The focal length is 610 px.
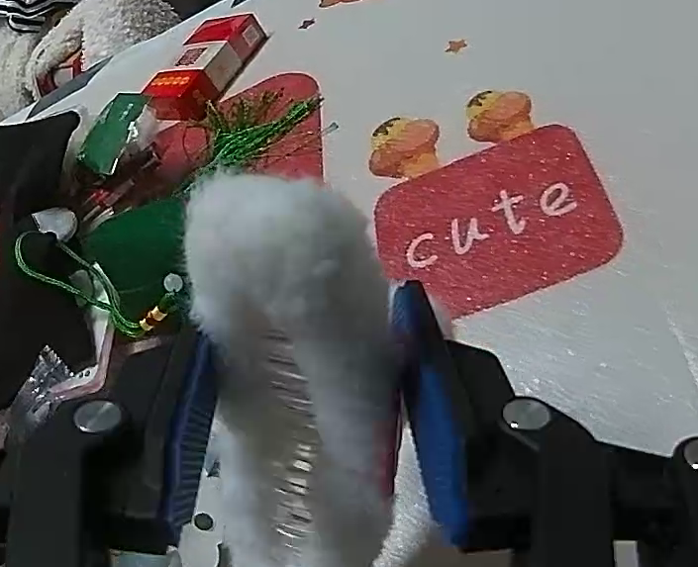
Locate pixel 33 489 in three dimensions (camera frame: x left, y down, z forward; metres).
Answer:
(0.036, 0.026, 0.063)

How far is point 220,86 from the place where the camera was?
39.6cm

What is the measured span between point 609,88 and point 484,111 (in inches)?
2.38

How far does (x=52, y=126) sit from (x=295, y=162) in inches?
6.45

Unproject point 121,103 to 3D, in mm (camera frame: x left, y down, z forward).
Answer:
(132, -101, 324)

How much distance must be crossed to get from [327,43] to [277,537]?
330 millimetres

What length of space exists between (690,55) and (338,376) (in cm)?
23.2

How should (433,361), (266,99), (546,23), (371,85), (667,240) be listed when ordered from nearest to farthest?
(433,361)
(667,240)
(546,23)
(371,85)
(266,99)

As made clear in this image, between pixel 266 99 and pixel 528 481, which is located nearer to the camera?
pixel 528 481

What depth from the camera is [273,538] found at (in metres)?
0.117

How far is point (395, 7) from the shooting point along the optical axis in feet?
1.189

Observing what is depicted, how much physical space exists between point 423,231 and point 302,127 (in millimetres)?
119

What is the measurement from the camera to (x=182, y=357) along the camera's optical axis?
0.093m

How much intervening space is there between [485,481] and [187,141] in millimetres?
349

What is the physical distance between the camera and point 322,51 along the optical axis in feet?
1.216

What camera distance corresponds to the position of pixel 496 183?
0.246 metres

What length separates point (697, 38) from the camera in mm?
233

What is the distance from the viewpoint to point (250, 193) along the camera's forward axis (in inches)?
3.68

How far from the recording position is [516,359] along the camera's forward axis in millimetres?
201

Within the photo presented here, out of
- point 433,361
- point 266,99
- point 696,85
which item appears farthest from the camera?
point 266,99

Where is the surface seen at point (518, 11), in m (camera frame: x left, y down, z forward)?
(-0.096, -0.146, 0.303)

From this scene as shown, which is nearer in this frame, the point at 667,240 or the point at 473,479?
the point at 473,479

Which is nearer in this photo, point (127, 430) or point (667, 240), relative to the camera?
point (127, 430)
